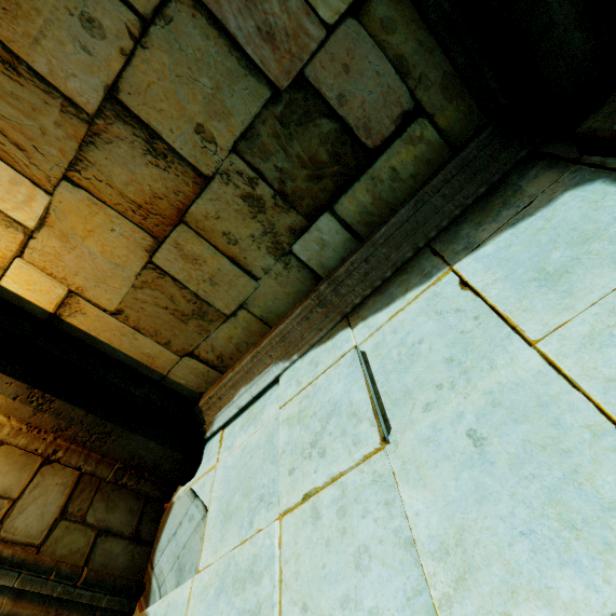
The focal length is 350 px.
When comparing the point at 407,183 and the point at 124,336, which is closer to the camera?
the point at 407,183

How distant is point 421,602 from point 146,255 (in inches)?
101

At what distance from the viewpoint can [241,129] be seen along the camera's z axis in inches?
88.3

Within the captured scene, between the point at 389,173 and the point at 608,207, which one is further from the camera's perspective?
the point at 389,173

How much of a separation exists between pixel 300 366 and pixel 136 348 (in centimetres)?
147

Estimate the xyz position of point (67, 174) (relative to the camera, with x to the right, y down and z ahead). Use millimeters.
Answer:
(-1569, -870, 2302)

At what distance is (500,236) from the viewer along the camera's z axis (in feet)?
6.35

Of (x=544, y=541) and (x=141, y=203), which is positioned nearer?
(x=544, y=541)

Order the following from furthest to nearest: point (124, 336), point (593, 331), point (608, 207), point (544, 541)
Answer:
point (124, 336), point (608, 207), point (593, 331), point (544, 541)

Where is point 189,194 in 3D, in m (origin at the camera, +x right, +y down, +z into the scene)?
(-0.82, -0.78, 2.42)

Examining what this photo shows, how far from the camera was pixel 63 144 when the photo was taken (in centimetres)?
222

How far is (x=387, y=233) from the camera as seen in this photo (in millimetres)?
2531

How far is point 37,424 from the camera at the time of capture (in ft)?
8.42

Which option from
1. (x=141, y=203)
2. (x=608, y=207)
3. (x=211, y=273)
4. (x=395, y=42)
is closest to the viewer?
(x=608, y=207)

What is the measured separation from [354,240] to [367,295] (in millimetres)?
447

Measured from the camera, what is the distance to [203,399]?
10.6ft

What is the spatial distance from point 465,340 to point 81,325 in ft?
9.49

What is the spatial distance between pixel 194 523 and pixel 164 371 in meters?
1.28

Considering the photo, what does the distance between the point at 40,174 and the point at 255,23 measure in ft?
5.39

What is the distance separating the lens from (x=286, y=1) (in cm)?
195

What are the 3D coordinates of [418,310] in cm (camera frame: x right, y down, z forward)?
(68, 2, 211)

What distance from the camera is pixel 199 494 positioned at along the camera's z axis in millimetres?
2794

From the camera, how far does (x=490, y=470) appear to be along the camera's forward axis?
3.99 feet
